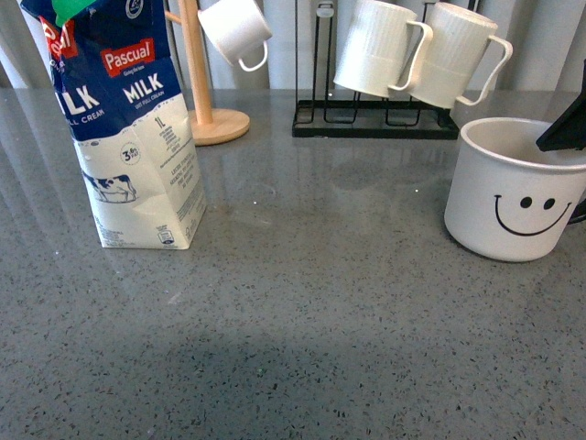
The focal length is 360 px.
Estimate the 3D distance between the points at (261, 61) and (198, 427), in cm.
42.6
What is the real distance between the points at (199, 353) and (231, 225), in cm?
13.5
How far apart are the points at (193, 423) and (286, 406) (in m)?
0.048
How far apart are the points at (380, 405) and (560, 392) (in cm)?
10.0
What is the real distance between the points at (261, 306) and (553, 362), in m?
0.181
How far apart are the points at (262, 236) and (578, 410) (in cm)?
23.5
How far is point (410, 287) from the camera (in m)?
0.262
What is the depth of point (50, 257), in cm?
29.5
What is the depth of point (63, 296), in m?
0.258
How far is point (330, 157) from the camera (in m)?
0.463
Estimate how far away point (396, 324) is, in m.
0.235
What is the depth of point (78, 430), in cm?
18.2
